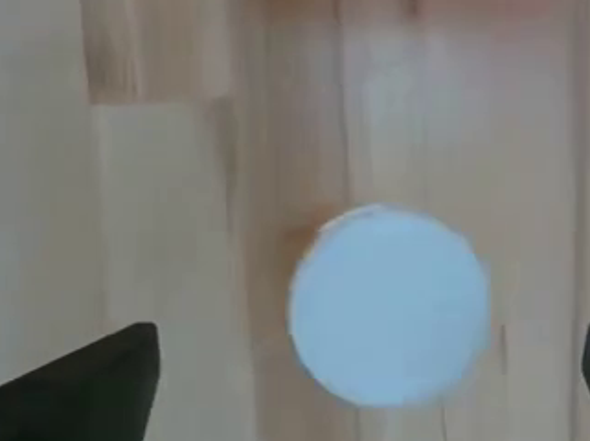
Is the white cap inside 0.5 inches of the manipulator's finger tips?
No.
